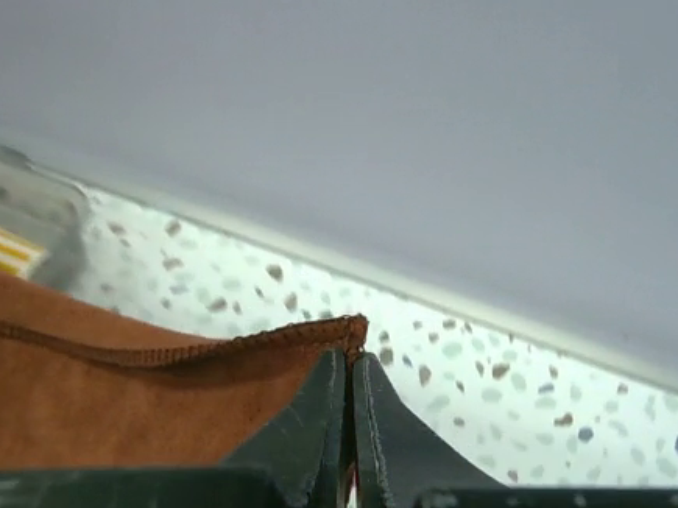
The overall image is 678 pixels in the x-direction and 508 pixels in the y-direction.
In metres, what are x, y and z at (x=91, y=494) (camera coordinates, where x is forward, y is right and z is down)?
(0.033, -0.014, 0.013)

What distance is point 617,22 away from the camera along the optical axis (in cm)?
37.6

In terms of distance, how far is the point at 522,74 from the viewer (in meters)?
0.428

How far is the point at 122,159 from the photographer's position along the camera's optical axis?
72.5 centimetres

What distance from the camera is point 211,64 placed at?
546mm

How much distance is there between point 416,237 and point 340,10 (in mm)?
244

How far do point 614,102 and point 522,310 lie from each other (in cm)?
26.3

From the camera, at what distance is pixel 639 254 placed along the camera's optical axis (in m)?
0.514

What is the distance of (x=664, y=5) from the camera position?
1.171 ft

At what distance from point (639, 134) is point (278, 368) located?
0.362m

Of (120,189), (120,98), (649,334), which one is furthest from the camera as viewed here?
(120,189)

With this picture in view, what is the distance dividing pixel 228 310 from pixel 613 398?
38.5 centimetres

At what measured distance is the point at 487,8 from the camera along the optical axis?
0.403 meters

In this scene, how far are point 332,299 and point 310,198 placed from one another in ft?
0.349

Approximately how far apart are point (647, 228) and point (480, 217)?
0.140 metres

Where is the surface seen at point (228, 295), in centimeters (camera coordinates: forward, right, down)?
(63.0, -11.3, 4.3)

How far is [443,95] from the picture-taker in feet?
1.542

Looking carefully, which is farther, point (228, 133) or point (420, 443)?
point (228, 133)

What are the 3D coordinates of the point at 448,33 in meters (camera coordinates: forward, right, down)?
(0.428, 0.075, -0.151)

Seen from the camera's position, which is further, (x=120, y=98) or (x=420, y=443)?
(x=120, y=98)

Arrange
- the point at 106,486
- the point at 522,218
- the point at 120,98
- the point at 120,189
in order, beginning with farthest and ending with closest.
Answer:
the point at 120,189 > the point at 120,98 > the point at 522,218 > the point at 106,486

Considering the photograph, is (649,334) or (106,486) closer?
(106,486)

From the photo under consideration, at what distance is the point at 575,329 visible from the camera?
0.612 m
